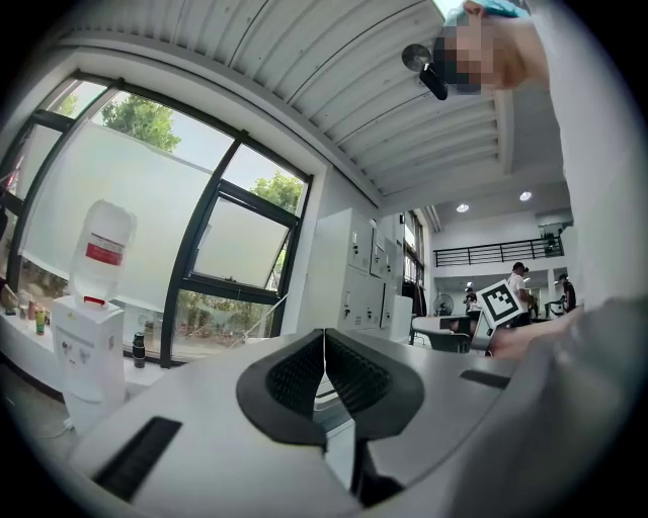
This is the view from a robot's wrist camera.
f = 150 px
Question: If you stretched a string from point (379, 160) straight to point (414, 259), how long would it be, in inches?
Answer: ~171.0in.

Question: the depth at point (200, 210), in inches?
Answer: ~38.1in.

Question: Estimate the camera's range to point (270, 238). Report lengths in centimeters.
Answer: ~157.3cm.

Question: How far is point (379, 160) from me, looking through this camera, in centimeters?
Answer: ~176.1cm.

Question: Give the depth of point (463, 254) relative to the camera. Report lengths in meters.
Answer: ~5.471m.

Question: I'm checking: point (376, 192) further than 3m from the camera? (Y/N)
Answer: N.

